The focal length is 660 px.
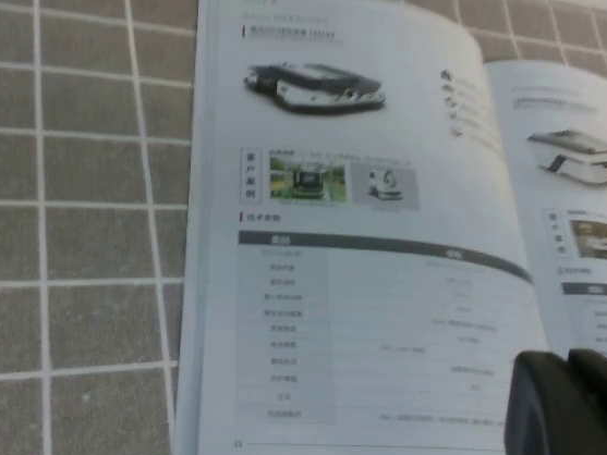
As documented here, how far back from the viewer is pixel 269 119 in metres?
0.384

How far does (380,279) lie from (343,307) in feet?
0.100

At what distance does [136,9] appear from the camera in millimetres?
404

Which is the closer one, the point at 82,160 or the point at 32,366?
the point at 32,366

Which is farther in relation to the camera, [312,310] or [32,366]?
[312,310]

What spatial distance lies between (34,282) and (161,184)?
0.274 feet

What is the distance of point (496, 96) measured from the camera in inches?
18.47

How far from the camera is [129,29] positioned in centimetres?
39.4

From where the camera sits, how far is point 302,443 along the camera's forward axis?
29.2cm

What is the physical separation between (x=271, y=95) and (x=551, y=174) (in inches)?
7.90

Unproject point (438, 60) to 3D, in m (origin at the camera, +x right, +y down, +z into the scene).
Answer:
(0.093, -0.116, 0.457)

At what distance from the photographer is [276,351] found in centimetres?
31.6

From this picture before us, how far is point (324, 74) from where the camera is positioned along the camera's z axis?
1.341 feet

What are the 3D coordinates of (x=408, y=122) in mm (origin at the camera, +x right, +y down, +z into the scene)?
(65, -66, 413)

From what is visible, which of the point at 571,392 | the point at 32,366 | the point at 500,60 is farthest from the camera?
the point at 500,60

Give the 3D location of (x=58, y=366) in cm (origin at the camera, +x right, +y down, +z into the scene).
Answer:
(-10.4, 5.9, 28.0)

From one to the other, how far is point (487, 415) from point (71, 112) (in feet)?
0.872

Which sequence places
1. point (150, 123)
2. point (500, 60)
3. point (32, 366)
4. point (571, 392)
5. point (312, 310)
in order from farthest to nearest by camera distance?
point (500, 60)
point (150, 123)
point (312, 310)
point (32, 366)
point (571, 392)

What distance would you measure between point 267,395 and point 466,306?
12.8 cm

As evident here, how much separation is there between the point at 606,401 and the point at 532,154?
0.390 meters

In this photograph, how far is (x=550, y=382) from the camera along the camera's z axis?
0.096m

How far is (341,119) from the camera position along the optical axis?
39.2cm
